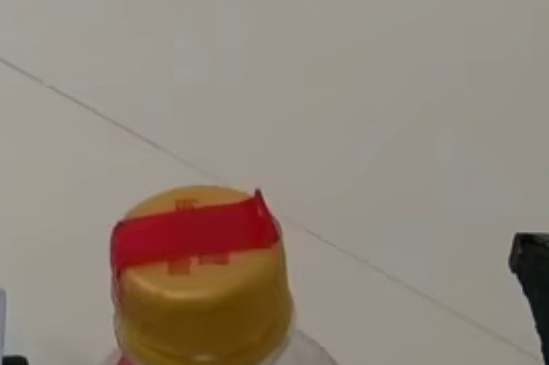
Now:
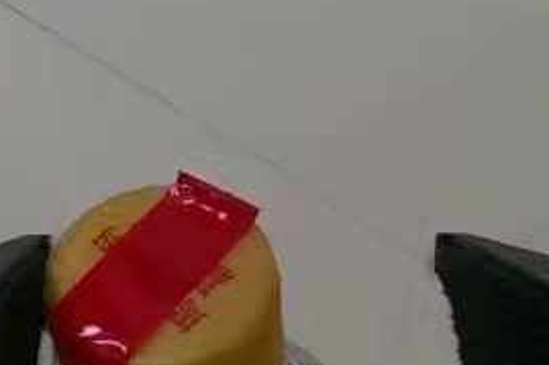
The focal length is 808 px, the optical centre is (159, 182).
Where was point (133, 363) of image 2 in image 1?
moved
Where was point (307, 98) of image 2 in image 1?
[352, 169]
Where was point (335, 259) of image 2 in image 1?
[381, 318]
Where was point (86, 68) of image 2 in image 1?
[148, 153]
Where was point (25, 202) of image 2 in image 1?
[93, 276]
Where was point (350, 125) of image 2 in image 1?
[394, 192]
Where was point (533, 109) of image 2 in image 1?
out of view
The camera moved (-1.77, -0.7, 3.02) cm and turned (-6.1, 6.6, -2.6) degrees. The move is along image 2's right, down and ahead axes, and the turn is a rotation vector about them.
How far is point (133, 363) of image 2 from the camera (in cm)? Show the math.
Match in image 1: it moved, so can't triangulate
Estimated depth: about 8.7 cm
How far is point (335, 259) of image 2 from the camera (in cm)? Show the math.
Match in image 1: (381, 318)
Lens distortion: small
Without the rotation = (381, 318) rotated by (6.1, -6.6, 2.6) degrees = (277, 236)
Shift in x = 277 - 335 = -58 px
Pixels from centre = 277 - 159 = 118 px
Depth = (focal length * move right - pixels from centre * move ahead) / shift = (808 * (-1.77) - 118 * 3.02) / (-58) = (-1430.16 - 356.36) / (-58) = -1786.52 / (-58) = 30.8 cm
